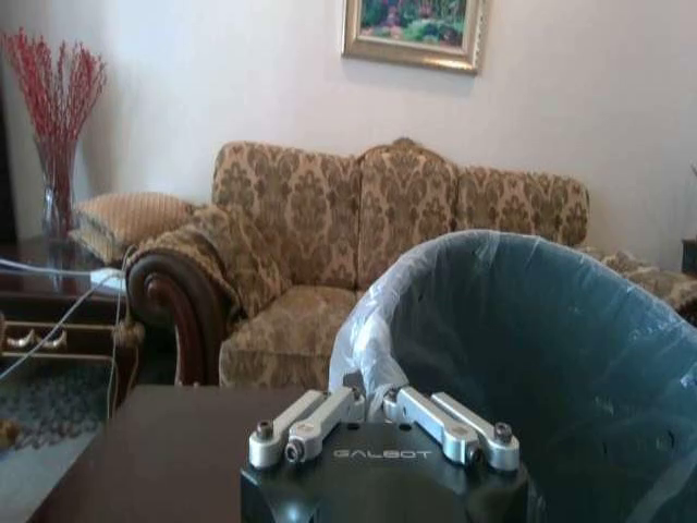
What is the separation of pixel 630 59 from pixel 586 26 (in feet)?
1.095

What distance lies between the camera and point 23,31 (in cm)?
188.4

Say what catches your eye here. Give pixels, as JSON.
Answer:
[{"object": "bin", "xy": [543, 361]}]

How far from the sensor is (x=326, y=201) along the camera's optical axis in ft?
6.043

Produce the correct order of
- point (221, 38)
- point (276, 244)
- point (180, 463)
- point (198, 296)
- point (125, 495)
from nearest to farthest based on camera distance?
point (125, 495) < point (180, 463) < point (198, 296) < point (276, 244) < point (221, 38)

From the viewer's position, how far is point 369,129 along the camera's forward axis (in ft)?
6.968

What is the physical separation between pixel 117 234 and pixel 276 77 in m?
1.046

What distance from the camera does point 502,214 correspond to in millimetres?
1914

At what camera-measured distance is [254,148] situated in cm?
181.7

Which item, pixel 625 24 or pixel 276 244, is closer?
pixel 276 244

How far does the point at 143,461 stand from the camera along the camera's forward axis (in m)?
0.644

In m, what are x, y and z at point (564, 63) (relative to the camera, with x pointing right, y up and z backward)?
(1.298, 0.915, -2.167)

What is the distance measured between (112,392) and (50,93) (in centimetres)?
126.4

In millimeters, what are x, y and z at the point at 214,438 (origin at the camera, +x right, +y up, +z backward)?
(-284, -268, -717)

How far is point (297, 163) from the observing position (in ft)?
6.021

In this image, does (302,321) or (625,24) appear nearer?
(302,321)

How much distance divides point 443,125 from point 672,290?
4.147ft

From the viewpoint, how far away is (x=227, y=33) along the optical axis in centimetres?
197.8
